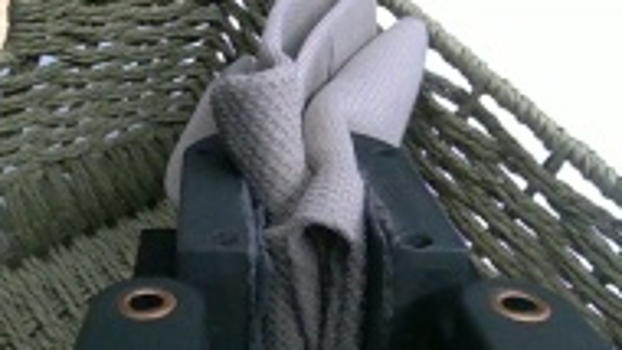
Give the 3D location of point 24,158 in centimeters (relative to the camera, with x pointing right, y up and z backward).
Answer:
(-10.8, 0.6, -25.7)

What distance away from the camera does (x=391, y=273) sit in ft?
0.262

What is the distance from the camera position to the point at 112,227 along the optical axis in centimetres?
27.4

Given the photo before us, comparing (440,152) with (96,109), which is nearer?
(440,152)

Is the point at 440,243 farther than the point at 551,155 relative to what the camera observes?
No

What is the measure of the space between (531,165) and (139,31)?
0.141 meters

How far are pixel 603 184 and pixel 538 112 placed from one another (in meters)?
0.024

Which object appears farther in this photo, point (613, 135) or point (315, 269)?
point (613, 135)

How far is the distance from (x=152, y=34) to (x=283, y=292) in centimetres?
18.8

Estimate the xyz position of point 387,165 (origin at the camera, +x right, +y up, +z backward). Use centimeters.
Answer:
(1.0, 0.1, -9.9)

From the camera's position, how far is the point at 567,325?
73mm

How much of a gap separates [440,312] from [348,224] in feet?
0.048

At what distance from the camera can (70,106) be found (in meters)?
0.256

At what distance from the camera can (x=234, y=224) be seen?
83mm

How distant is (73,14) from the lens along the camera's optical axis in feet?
0.733

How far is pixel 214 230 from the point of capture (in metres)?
0.081

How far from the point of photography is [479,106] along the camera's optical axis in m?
0.209

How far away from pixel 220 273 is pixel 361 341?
0.067ft

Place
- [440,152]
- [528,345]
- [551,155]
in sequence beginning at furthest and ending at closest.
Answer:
[440,152] > [551,155] > [528,345]

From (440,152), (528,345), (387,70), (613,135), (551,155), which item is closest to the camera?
(528,345)

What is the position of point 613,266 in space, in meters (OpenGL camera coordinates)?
(0.077, -0.023, -0.193)

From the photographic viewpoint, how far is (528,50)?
18.50 inches
